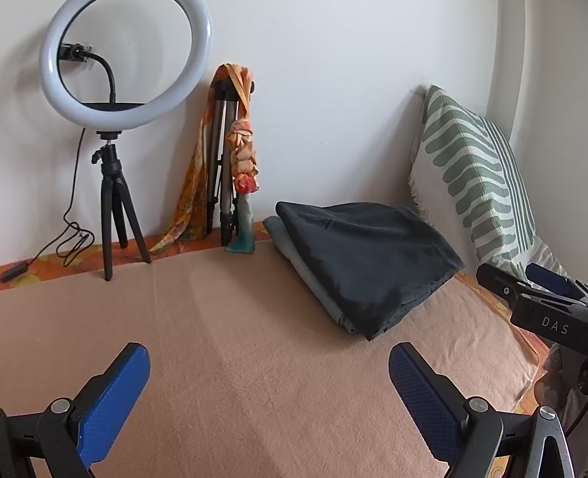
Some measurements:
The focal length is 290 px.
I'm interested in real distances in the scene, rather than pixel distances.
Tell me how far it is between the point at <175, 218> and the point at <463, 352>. 56.9 cm.
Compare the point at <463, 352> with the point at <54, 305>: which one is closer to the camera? The point at <54, 305>.
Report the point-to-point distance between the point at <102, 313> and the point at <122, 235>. 16.9 cm.
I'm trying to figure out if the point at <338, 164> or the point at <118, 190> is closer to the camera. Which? The point at <118, 190>.
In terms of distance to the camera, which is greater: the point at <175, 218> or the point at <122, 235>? The point at <175, 218>.
